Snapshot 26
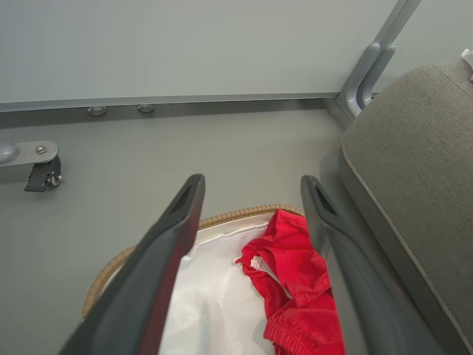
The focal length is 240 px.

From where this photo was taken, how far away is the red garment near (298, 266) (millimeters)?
approx. 324mm
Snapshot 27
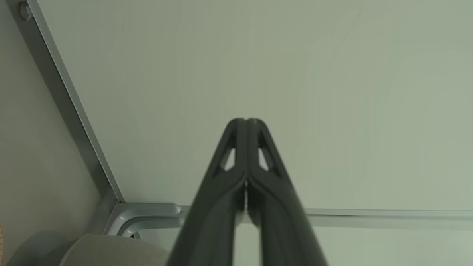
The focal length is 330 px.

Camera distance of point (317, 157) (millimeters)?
approx. 762mm
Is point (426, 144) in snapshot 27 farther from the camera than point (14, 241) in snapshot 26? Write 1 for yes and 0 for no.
1
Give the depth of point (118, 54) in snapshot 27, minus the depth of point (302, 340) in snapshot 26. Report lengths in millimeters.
371mm
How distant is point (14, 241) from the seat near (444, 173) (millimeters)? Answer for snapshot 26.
approx. 661mm
